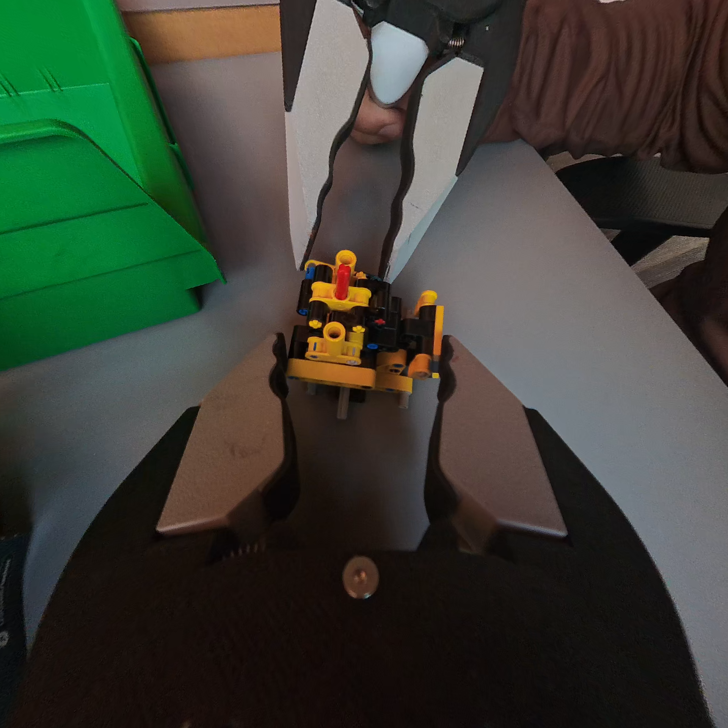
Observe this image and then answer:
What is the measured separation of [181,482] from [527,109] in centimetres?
32.3

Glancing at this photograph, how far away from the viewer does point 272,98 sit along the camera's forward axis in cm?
22.6

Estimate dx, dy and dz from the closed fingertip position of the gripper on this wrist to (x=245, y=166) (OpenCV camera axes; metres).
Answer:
(-0.078, -0.116, 0.049)

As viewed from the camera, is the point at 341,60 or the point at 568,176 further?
the point at 568,176

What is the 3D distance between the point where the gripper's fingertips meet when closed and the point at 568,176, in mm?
332

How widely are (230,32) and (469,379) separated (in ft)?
1.00

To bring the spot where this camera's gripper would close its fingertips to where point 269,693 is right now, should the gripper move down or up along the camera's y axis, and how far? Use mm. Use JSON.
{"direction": "down", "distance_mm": 57}

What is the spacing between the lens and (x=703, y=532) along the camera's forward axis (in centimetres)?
16.1

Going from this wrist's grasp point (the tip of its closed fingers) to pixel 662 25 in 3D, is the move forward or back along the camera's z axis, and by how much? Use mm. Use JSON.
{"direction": "forward", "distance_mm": 69}

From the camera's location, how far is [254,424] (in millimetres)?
84

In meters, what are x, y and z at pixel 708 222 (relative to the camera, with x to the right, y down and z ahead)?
(0.359, -0.147, 0.318)

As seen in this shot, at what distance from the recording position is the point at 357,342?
128 mm

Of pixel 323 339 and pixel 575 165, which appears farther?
pixel 575 165

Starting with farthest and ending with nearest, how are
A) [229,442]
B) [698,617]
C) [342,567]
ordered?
[698,617], [229,442], [342,567]

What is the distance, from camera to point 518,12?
12.6cm

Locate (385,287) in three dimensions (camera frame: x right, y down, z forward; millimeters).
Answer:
(9, -34, 134)

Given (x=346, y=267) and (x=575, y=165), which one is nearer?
(x=346, y=267)

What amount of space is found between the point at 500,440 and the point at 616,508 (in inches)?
1.00

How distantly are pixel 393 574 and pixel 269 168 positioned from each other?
0.24m

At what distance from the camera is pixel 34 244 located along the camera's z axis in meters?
0.09

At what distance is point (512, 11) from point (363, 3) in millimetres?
61

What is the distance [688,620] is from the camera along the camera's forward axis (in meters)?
0.15

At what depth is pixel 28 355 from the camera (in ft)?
0.45

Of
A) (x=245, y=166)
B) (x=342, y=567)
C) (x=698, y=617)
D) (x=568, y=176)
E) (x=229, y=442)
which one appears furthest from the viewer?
(x=568, y=176)

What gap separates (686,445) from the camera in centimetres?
17.7

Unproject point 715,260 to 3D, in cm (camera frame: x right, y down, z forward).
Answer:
(26.7, -7.9, 23.2)

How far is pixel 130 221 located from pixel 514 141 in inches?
11.27
